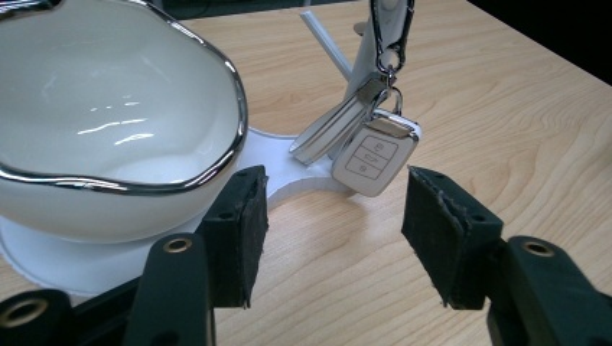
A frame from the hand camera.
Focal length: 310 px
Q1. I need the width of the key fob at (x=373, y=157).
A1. 3.5 centimeters.

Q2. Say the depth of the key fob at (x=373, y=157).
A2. 20.2 centimeters.

